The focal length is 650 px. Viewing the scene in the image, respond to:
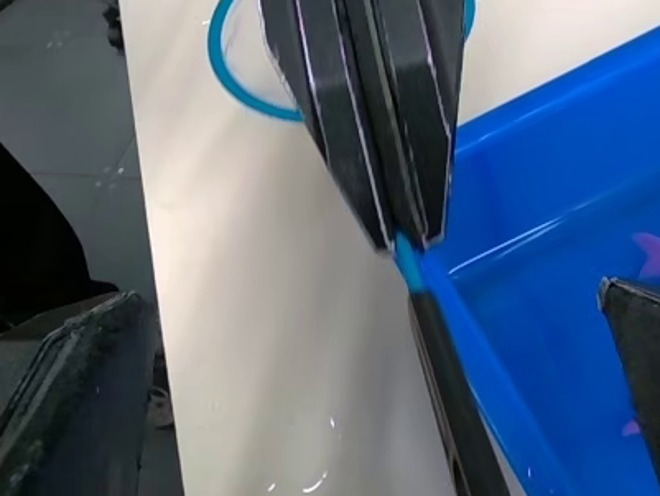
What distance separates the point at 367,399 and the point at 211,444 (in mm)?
69

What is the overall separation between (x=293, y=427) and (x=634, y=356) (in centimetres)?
18.4

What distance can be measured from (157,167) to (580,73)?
0.806 feet

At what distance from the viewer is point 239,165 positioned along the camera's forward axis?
1.147 ft

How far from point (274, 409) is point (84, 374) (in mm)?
201

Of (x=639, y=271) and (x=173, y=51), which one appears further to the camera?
(x=173, y=51)

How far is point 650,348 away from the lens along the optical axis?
88 millimetres

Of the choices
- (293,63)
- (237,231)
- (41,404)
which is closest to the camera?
(41,404)

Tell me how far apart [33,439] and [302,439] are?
202 mm

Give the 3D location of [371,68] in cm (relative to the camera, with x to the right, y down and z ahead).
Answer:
(0.7, -3.2, 11.3)

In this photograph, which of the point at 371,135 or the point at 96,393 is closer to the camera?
the point at 96,393

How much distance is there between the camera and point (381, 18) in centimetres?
11.2

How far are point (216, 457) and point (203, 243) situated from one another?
11.1cm

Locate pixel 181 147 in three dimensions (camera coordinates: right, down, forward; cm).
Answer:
(-8.6, -5.9, 37.4)

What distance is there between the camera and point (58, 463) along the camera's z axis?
2.49 inches

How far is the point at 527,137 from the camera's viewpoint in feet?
0.691

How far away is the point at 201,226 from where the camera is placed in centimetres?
33.5

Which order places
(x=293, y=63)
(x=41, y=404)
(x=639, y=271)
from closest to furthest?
(x=41, y=404), (x=293, y=63), (x=639, y=271)

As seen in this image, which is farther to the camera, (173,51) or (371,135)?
(173,51)

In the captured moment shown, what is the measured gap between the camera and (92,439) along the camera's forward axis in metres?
0.072

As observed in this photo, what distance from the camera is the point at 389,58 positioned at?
111mm

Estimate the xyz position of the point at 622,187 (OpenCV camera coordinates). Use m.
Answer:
(0.112, -0.023, 0.245)

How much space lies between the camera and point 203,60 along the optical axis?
408 millimetres
